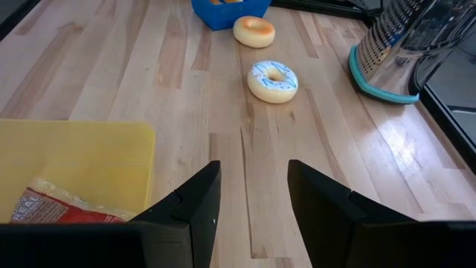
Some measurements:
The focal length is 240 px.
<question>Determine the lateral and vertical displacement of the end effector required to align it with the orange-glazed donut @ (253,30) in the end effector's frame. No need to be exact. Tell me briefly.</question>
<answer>Go 2 cm right and 7 cm up.</answer>
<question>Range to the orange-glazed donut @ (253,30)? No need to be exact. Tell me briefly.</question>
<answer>Approximately 46 cm.</answer>
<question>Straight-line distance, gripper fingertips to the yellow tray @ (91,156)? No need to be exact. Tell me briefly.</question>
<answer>approx 22 cm</answer>
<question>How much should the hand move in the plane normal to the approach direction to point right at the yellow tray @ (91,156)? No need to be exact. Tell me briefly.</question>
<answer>Move the gripper 17 cm left and 6 cm down.</answer>
